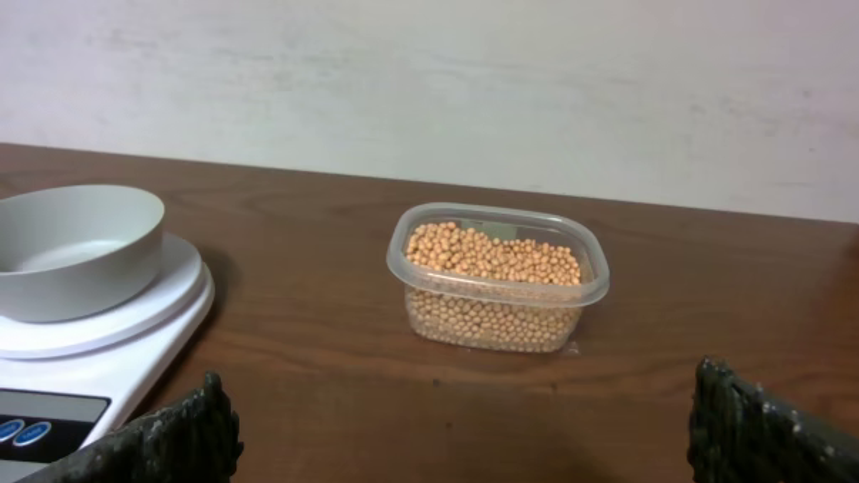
Seen from the wrist camera, the white scale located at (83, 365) is offset from the fingertips by 0.22 metres to the left.
The straight-line distance between the gripper tips and the bowl located at (80, 232) is 0.38 metres.
